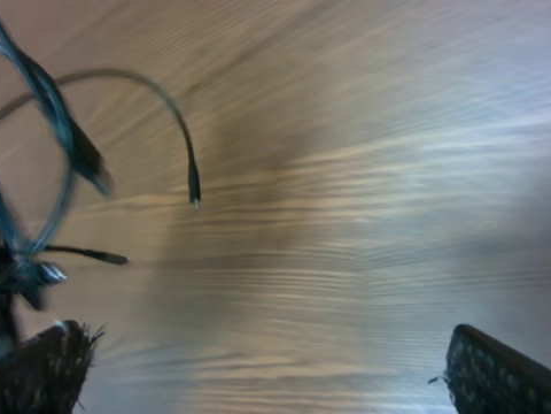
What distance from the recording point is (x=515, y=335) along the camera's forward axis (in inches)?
8.87

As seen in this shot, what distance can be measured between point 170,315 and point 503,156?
1.110 feet

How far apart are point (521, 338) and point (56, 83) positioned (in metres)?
0.563

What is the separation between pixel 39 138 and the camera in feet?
1.708

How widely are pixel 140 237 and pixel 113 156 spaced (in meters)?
0.101

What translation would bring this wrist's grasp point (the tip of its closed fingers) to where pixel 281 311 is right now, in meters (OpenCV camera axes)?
(0.006, 0.054, 0.224)

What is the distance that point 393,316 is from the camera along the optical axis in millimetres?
266

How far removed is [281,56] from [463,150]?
155mm

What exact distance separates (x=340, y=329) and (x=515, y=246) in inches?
5.35

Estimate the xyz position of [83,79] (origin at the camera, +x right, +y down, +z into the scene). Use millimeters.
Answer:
(-236, -155, 451)

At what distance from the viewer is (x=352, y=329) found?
28.4cm

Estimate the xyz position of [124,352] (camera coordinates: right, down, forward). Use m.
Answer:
(-0.184, 0.177, 0.451)

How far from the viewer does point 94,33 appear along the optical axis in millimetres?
432

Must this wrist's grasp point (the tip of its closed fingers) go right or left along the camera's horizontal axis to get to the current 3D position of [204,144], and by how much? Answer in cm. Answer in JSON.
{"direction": "left", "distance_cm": 6.6}

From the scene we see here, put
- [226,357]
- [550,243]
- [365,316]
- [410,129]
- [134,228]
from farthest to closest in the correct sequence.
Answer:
[134,228]
[226,357]
[365,316]
[410,129]
[550,243]

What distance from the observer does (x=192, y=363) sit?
387 millimetres

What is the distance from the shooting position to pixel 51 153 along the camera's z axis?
0.506 meters

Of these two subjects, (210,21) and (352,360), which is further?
(210,21)

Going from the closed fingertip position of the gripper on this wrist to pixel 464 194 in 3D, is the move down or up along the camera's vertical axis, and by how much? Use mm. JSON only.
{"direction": "up", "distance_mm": 42}

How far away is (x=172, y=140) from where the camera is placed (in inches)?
14.71

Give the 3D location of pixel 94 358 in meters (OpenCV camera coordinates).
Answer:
(-0.240, 0.200, 0.490)

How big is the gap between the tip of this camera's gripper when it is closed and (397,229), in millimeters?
186

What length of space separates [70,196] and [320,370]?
0.387m

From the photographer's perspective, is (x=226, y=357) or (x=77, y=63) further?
(x=77, y=63)

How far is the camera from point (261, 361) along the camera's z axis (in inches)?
13.23

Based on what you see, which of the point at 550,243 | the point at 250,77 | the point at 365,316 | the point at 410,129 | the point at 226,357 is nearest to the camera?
the point at 550,243
